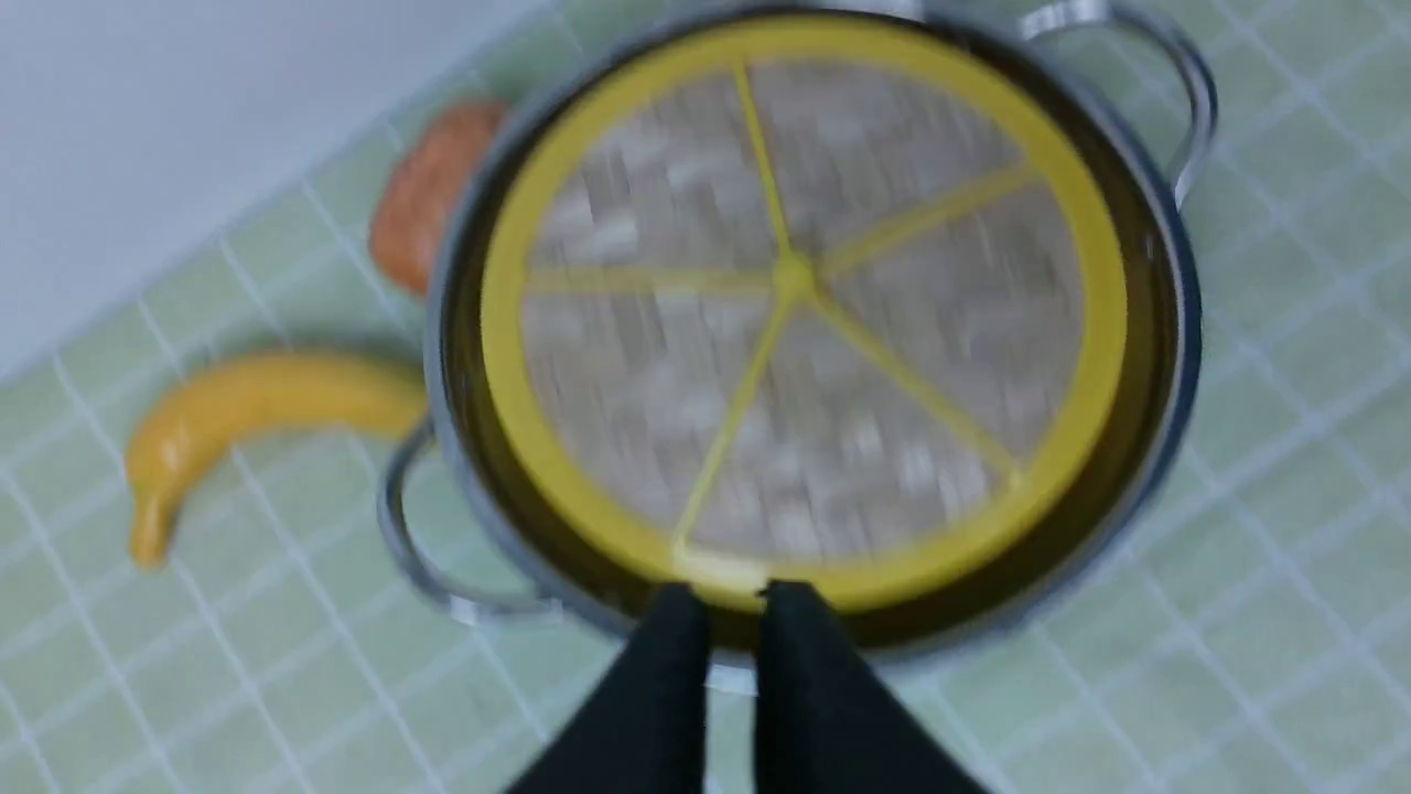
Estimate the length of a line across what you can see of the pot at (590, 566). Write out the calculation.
Actual span: about 25.6 cm
Edge pixels: (427, 337), (1199, 337)
Span in the image = 1199 - 427 = 772 px
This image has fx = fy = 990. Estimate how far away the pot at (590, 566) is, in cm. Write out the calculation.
Depth = focal length * actual span / span in the image = 990 * 25.6 / 772 = 32.8 cm
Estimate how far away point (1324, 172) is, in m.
0.403
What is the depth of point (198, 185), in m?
0.427
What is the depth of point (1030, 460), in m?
0.310
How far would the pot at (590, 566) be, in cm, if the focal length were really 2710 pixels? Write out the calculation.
Depth = focal length * actual span / span in the image = 2710 * 25.6 / 772 = 89.9 cm
